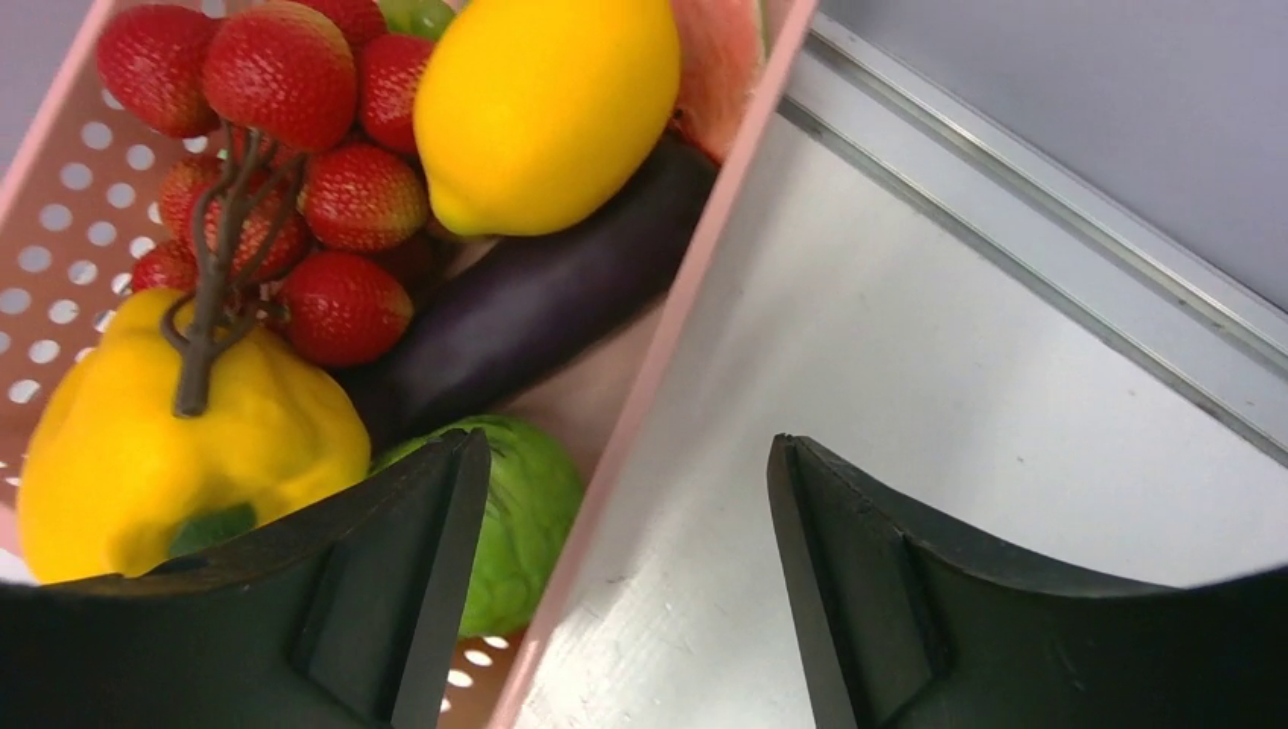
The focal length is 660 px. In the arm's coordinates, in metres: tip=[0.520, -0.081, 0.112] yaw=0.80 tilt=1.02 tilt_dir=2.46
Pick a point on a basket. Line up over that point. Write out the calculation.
Basket: at (714, 228)
Going straight down, the gripper lands at: (639, 445)
Gap right in the image ≈ 0.021 m
Gap up in the image ≈ 0.058 m
Image right, in the arm's axes = (cos(yaw), sin(yaw)) = (cos(0.80), sin(0.80)) = (0.697, 0.717)
Image up, in the arm's axes = (-sin(yaw), cos(yaw)) = (-0.717, 0.697)
Move = gap right × image right + gap up × image up = 0.021 × (0.697, 0.717) + 0.058 × (-0.717, 0.697) = (-0.027, 0.055) m
Goal = tip + move = (0.520, -0.081) + (-0.027, 0.055) = (0.493, -0.026) m
Distance to move = √((-0.027)² + 0.055²) = 0.061 m
Lined up already (within 0.02 m)? 0.061 ≥ 0.02, so no
